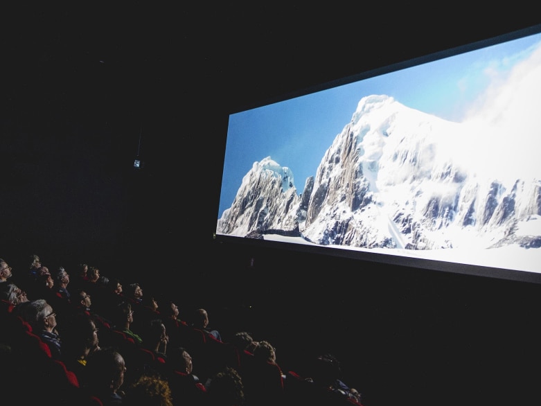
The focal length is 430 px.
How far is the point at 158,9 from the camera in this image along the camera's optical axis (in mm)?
4558

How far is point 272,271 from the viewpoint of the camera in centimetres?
596

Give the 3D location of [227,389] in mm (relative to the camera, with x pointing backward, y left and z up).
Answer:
(-1954, 207, -864)

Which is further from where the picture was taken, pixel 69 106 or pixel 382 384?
pixel 69 106

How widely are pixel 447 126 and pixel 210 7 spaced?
2520 millimetres

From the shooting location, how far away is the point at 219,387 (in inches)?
77.2

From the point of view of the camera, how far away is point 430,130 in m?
4.35

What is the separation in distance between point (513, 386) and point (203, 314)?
256 cm

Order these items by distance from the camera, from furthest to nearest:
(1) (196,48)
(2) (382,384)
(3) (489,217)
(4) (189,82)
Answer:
1. (4) (189,82)
2. (1) (196,48)
3. (2) (382,384)
4. (3) (489,217)

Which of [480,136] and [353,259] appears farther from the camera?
[353,259]

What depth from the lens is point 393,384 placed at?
4.51 metres

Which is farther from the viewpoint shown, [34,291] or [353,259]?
[353,259]

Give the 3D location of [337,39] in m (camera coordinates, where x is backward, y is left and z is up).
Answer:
(-5.00, -0.65, 1.73)

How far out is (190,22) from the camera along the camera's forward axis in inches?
190

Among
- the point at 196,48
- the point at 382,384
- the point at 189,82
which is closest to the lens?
the point at 382,384

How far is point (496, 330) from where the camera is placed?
399 cm

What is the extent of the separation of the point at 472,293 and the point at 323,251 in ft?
4.72

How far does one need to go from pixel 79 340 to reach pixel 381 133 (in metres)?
3.54

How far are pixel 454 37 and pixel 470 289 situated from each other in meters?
2.23

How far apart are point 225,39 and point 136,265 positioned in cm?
475

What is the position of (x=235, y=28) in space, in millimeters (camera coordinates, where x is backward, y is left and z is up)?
(-4947, 431, 1918)

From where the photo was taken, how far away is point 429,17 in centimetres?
438

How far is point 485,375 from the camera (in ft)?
13.1
